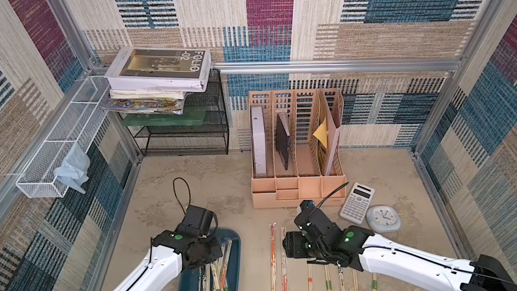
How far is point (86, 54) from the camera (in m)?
0.90
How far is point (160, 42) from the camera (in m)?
0.90
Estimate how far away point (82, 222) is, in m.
0.92
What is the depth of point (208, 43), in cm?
91.4
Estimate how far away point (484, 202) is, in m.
0.91
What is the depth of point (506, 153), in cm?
82.0
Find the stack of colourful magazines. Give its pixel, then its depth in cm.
(175, 105), 81.7 cm
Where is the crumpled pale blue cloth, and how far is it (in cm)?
(76, 162), 71.3 cm
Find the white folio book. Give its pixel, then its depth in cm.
(130, 69), 84.2 cm
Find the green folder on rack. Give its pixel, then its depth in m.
(187, 118), 0.970 m
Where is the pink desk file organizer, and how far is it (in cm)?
(296, 153), 120.2 cm
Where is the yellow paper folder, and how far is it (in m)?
(321, 134), 0.916 m
